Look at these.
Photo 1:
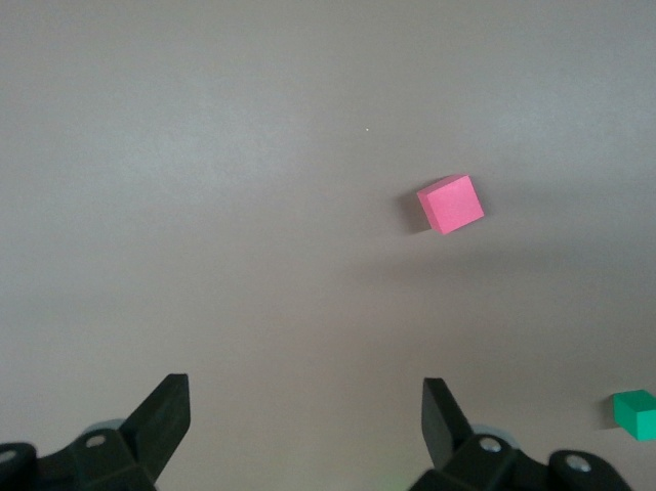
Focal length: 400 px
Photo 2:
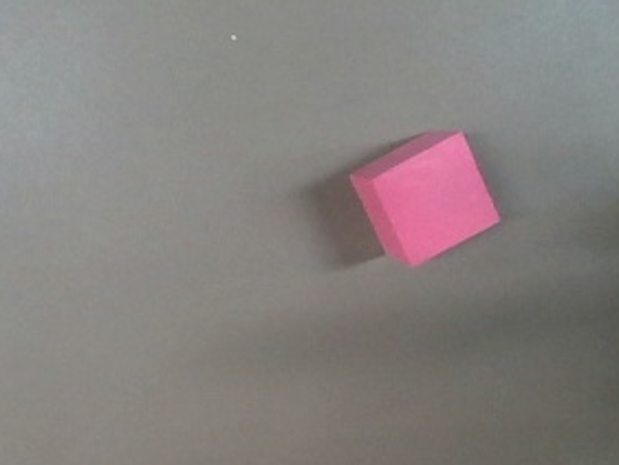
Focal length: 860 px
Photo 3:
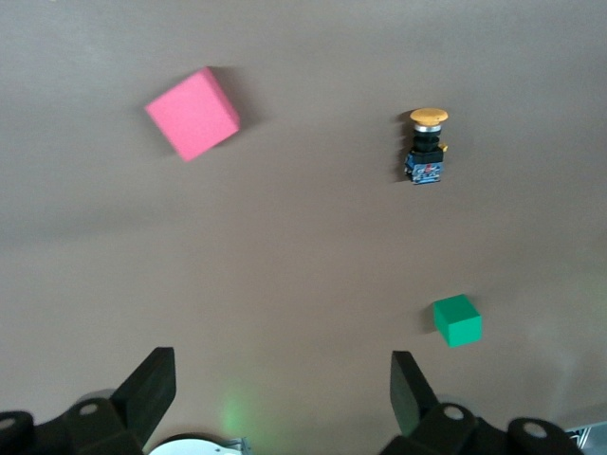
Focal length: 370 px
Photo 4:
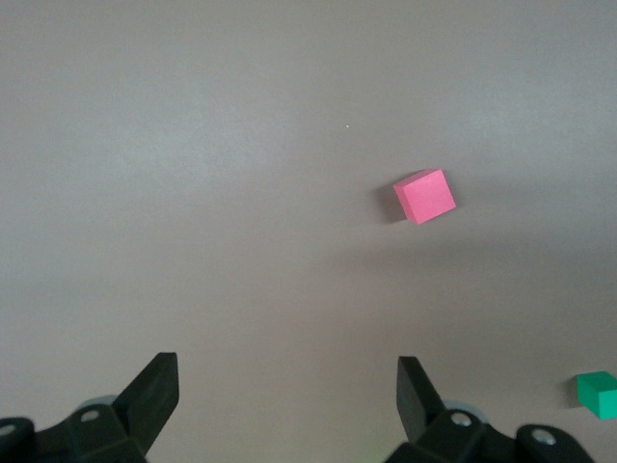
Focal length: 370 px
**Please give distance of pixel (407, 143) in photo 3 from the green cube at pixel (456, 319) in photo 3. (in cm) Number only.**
26.3

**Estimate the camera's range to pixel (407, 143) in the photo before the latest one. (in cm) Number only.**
43.2

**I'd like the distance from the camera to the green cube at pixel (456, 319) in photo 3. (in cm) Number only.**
52.0

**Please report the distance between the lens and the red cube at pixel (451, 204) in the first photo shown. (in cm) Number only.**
51.8

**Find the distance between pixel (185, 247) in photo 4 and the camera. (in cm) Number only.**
60.1

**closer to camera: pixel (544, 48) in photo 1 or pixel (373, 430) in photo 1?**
pixel (544, 48) in photo 1

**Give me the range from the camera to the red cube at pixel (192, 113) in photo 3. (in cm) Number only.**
32.8

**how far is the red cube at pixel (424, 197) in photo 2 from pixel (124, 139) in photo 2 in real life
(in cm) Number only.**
19.0

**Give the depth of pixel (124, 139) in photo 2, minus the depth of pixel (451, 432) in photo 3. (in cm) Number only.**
45.2

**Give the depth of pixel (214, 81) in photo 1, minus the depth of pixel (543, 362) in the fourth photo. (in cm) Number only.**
-8.7

